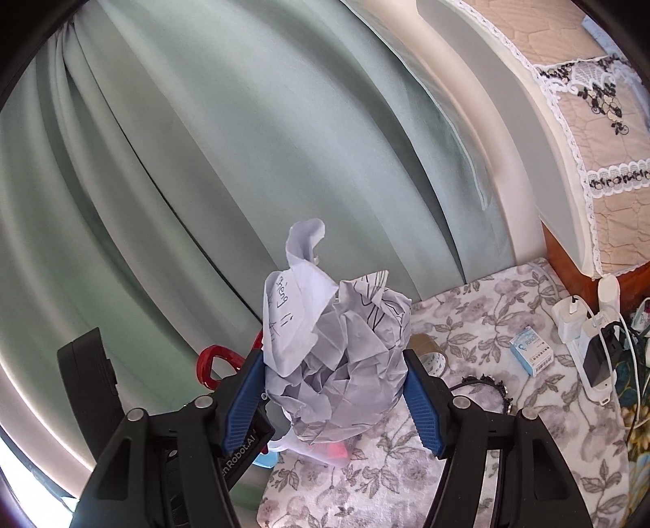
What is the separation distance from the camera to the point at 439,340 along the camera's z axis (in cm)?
46.0

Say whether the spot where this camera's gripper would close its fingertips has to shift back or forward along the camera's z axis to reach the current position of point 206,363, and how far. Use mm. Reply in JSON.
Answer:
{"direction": "forward", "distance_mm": 43}

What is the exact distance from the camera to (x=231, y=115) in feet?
1.188

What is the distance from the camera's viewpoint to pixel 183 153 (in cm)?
44.0

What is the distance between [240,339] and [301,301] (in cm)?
51.7

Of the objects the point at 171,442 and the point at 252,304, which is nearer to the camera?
the point at 171,442

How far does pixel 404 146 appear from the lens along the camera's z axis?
369 mm

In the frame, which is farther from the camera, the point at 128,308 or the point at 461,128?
the point at 128,308

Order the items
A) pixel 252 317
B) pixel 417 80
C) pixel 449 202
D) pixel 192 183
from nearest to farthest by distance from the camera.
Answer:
1. pixel 417 80
2. pixel 449 202
3. pixel 192 183
4. pixel 252 317

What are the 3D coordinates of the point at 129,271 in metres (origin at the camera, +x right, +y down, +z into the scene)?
(-0.445, -0.033, 0.427)

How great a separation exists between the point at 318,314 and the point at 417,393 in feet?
0.168

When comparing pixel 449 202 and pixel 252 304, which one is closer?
pixel 449 202

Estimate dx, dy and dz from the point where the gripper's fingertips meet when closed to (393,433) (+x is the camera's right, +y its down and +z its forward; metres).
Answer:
(0.108, 0.215, 0.237)

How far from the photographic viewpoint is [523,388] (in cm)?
26.6

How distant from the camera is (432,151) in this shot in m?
0.338

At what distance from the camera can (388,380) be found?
0.104 metres

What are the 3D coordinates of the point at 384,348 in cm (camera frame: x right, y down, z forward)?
(2.4, 2.7, 10.3)

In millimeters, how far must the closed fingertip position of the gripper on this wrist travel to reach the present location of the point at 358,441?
367

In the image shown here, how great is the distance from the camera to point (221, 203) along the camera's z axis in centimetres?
50.1

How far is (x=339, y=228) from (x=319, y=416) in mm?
424

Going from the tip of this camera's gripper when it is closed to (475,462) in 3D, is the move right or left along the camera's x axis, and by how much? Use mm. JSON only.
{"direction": "right", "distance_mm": 39}

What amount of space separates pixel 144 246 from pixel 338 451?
1.813ft

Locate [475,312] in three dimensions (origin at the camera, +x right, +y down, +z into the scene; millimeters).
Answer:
(300, 53, 447)

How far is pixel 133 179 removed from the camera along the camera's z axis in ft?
1.327

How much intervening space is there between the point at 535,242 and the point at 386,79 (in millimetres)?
447

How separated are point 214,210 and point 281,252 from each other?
0.613ft

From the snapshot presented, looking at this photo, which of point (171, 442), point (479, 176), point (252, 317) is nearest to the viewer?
point (171, 442)
